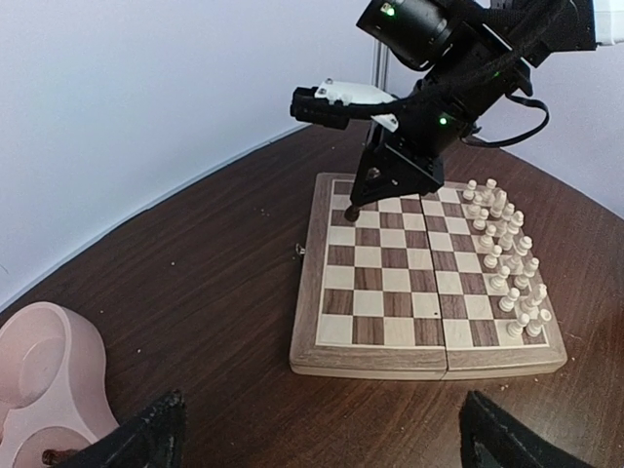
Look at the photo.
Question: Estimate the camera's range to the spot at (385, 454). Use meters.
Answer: Approximately 0.24 meters.

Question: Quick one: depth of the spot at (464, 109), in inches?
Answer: Approximately 9 inches.

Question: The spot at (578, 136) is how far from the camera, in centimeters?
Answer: Approximately 49 centimeters.

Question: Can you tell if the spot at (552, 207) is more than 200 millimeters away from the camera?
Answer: Yes.

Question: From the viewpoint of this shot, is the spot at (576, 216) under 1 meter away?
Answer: Yes.

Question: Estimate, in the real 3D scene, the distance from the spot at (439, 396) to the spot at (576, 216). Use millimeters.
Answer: Approximately 424 millimeters.

